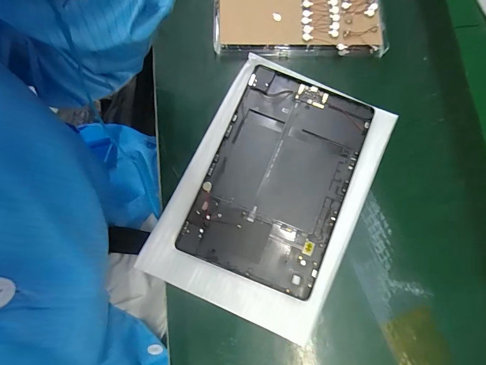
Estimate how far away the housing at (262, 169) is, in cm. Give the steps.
Endpoints: (315, 86), (239, 274)
True span ≈ 23.4 cm
Span in pixels = √((315 - 239)² + (274 - 86)²) = 203 px
Focal length ≈ 290 px
Distance from the camera = focal length × true span / span in pixels = 290 × 23.4 / 203 = 33.4 cm
